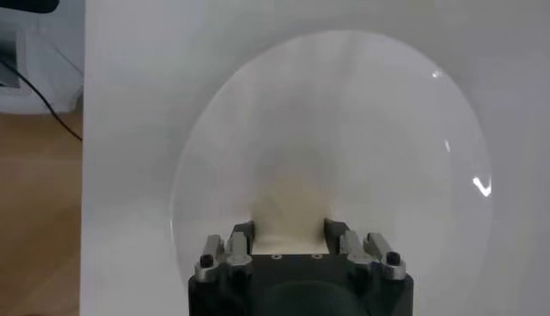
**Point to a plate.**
<361, 120>

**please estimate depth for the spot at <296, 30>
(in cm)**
25 cm

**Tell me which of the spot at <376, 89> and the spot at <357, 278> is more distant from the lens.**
The spot at <376, 89>

